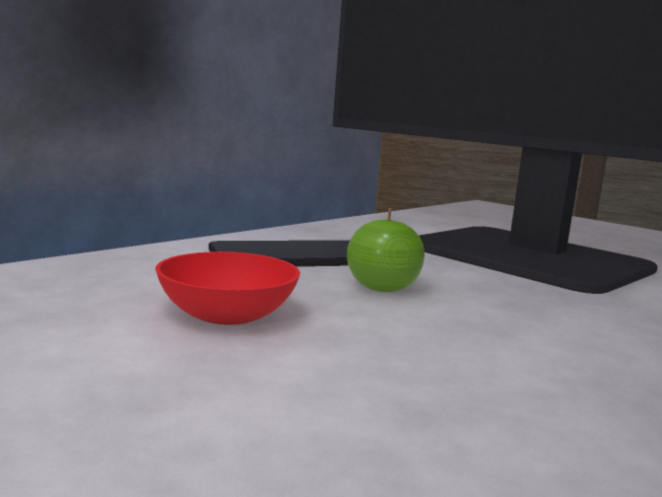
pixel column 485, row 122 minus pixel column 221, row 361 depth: 35 cm
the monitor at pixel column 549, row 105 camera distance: 67 cm
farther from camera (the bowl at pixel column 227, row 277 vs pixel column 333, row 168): pixel column 333, row 168
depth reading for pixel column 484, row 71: 72 cm
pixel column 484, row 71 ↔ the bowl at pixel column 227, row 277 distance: 40 cm
